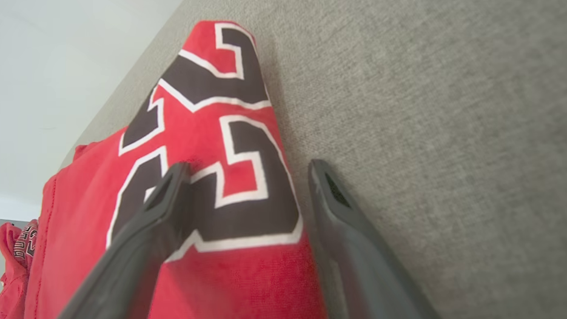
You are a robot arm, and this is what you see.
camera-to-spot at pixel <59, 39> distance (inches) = 17.7
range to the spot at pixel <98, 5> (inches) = 16.2
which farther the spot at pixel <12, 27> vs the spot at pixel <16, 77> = spot at pixel <16, 77>
